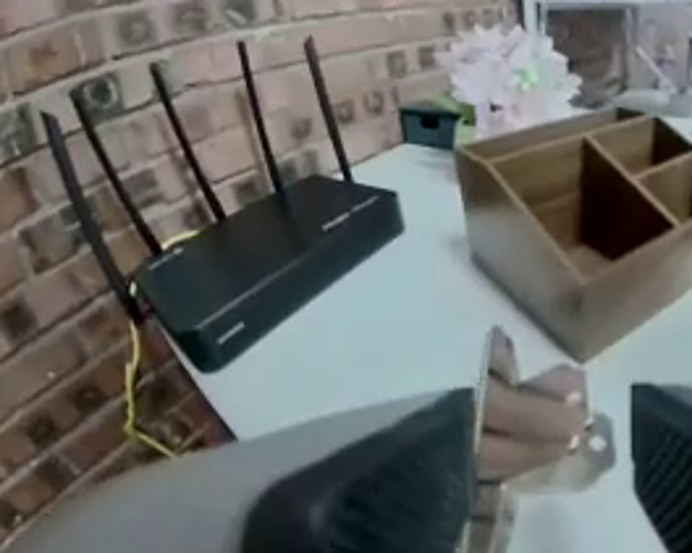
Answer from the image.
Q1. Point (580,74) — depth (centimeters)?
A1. 101.7 cm

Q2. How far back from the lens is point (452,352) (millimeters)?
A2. 281 mm

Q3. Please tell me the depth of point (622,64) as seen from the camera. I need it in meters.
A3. 1.187 m

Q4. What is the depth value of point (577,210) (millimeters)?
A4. 289 mm

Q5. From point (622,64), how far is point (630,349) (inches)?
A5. 63.6 in

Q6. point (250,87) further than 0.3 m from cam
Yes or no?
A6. yes

